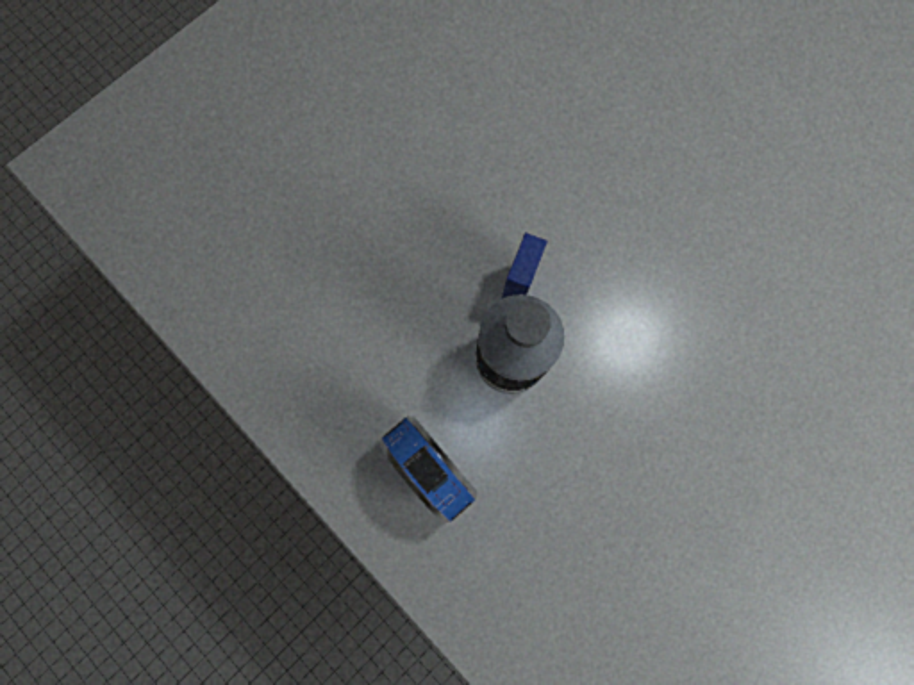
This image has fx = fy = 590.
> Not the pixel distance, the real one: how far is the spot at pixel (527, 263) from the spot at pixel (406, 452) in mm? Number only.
175
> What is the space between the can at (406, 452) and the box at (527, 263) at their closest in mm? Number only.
129
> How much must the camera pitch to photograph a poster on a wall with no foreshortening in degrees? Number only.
78
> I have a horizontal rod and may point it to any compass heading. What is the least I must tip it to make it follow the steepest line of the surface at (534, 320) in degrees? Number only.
0
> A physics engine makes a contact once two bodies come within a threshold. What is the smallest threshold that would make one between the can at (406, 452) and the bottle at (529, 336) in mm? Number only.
67
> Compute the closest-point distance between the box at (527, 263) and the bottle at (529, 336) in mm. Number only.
13
